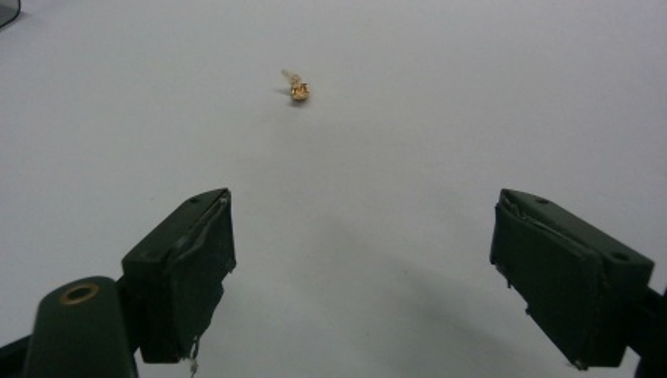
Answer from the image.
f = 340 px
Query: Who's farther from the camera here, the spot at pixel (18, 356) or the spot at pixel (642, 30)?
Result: spot at pixel (642, 30)
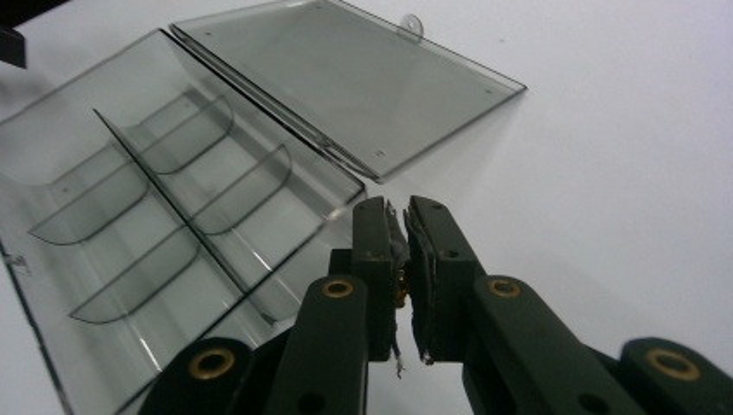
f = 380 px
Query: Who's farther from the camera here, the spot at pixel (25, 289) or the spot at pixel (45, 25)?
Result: spot at pixel (45, 25)
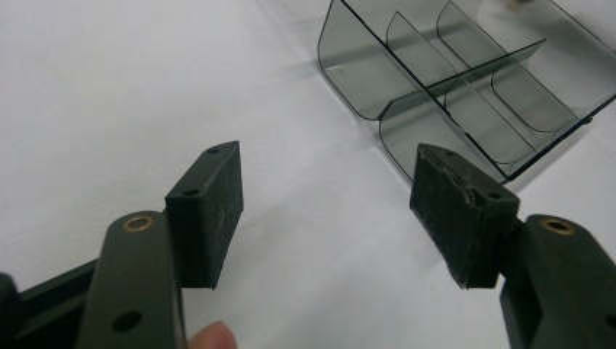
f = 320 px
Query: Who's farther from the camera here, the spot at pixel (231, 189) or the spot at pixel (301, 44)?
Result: spot at pixel (301, 44)
